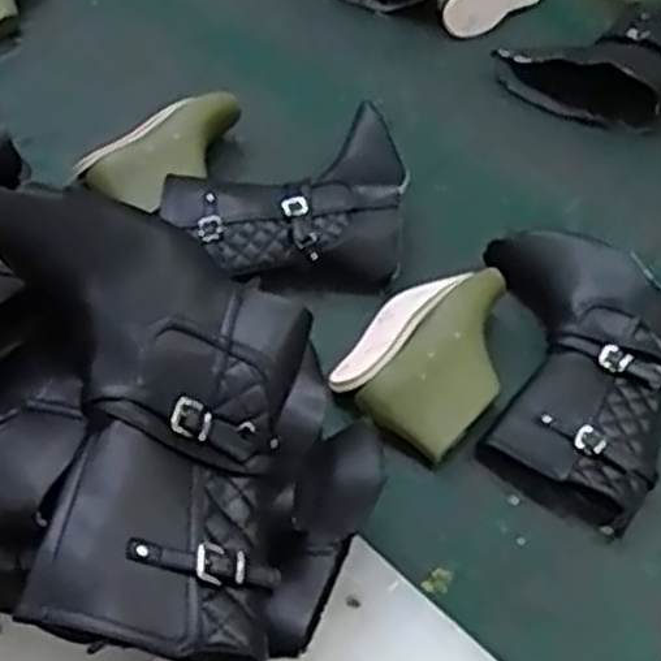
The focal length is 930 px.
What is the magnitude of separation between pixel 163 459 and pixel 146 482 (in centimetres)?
1.8

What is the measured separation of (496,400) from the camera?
0.77 metres

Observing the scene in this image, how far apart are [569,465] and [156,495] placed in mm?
366

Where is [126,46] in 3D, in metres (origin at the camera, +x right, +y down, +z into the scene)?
(-0.251, -0.350, 1.134)

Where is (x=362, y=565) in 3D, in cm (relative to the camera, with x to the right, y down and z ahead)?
(2.1, 15.6, 62.4)

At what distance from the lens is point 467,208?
96.3 centimetres

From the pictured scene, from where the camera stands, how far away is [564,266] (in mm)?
845

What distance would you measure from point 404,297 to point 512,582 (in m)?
0.28

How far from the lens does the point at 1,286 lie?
0.53m

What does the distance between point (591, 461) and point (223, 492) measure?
33.8 cm

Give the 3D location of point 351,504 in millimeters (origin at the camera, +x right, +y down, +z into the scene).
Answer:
(13, 107, 580)

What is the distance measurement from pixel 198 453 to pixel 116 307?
9.2cm

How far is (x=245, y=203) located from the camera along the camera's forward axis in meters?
0.87

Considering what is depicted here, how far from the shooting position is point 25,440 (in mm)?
499

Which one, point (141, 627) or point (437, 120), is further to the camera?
point (437, 120)

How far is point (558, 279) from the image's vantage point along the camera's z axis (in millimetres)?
840

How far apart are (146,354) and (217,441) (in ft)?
0.21

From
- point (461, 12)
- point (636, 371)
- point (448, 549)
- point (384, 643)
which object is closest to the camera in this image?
point (384, 643)

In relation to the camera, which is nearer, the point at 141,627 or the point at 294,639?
the point at 141,627

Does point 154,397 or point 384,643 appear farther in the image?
point 384,643

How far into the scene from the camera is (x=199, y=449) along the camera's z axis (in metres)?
0.51

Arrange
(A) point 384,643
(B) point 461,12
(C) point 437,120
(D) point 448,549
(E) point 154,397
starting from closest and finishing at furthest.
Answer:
(E) point 154,397, (A) point 384,643, (D) point 448,549, (C) point 437,120, (B) point 461,12

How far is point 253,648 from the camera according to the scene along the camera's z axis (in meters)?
0.45
